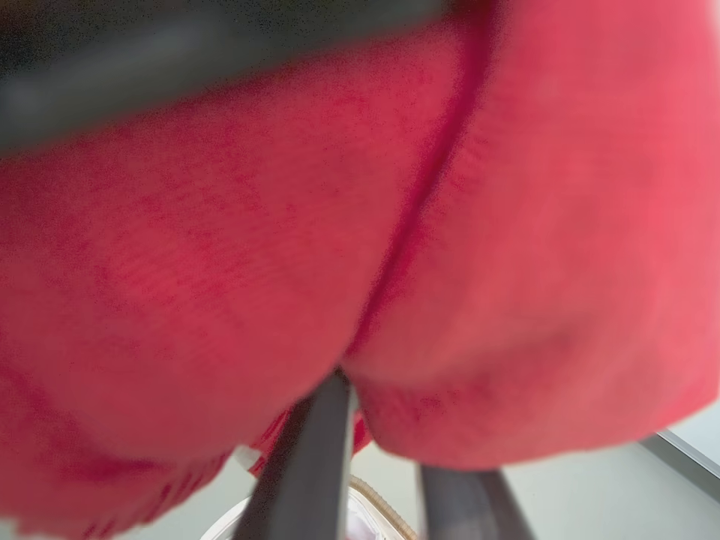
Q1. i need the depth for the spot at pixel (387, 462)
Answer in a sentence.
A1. I'd say 521 mm.

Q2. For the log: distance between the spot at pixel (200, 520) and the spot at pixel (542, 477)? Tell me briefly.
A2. About 497 mm, straight-line.

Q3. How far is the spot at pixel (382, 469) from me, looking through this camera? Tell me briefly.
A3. Somewhere near 519 mm.

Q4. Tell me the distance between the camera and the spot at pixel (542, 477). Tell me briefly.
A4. Roughly 554 mm from the viewpoint.

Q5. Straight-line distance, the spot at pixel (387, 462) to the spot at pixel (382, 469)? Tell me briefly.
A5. Approximately 11 mm.

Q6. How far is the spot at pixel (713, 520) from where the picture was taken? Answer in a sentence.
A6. I'd estimate 507 mm.

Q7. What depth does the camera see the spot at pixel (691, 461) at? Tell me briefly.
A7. Roughly 508 mm from the viewpoint.

